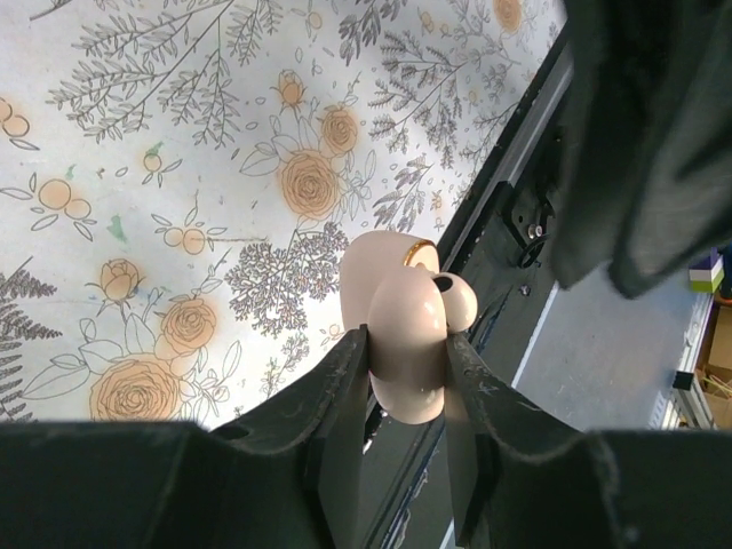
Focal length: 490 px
Prompt: Between the spot at pixel (154,54) and the spot at pixel (383,456), which is further from where the shot was taken?
Response: The spot at pixel (383,456).

Prompt: Say the depth of the spot at pixel (444,166).
Response: 373 millimetres.

Prompt: Estimate the extra distance from the camera to the spot at pixel (344,50) compared with the spot at pixel (311,416).
Response: 229 millimetres.

Prompt: Can you tell how far the spot at pixel (638,411) is from the camera?
Response: 627 millimetres.

Prompt: Find the depth of the spot at pixel (255,144).
Response: 278 millimetres.

Prompt: Find the real distance, not the image one, between the spot at pixel (344,50) and the spot at pixel (638,411).
Response: 591 millimetres.

